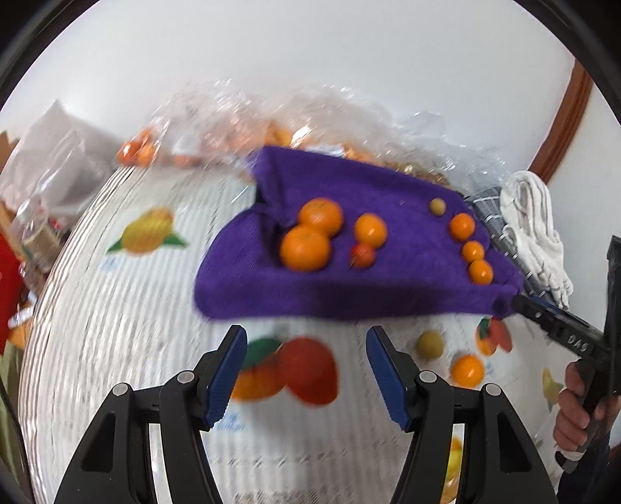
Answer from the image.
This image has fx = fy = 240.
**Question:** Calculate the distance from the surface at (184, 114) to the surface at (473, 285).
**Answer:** 0.396 m.

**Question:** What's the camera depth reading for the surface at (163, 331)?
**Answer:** 0.147 m.

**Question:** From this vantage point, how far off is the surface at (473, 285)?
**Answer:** 0.198 m.

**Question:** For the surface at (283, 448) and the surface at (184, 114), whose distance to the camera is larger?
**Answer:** The surface at (184, 114).

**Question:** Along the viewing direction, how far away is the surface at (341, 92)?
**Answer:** 0.295 m.

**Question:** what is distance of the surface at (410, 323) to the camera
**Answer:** 0.199 m.

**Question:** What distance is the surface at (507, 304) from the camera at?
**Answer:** 0.222 m.

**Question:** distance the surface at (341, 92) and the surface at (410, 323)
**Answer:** 0.339 m.

